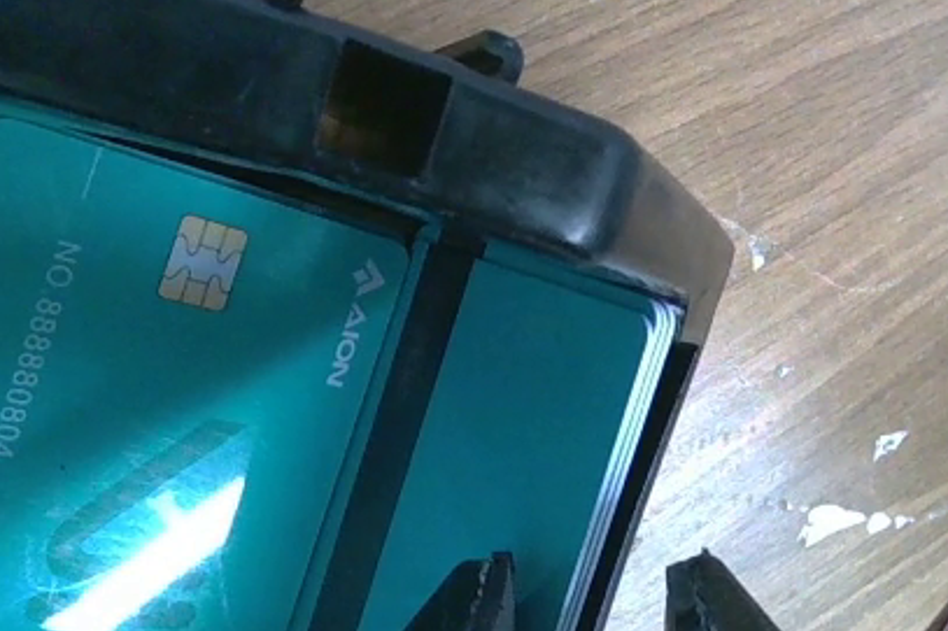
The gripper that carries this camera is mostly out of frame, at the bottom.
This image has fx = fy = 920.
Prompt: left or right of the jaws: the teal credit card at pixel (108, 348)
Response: left

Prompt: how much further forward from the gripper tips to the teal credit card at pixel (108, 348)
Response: around 23 mm

